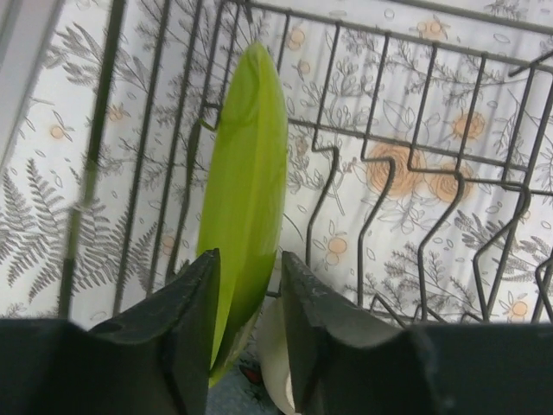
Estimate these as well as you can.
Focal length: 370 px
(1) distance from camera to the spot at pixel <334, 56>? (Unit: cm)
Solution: 24.6 cm
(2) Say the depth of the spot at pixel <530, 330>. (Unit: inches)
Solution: 1.4 in
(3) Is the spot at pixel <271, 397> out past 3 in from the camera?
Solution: Yes
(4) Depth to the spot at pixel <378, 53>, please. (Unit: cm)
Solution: 24.7 cm
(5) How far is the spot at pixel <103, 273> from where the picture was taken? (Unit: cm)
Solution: 25.6 cm
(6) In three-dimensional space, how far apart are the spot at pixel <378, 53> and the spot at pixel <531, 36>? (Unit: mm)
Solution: 100 mm
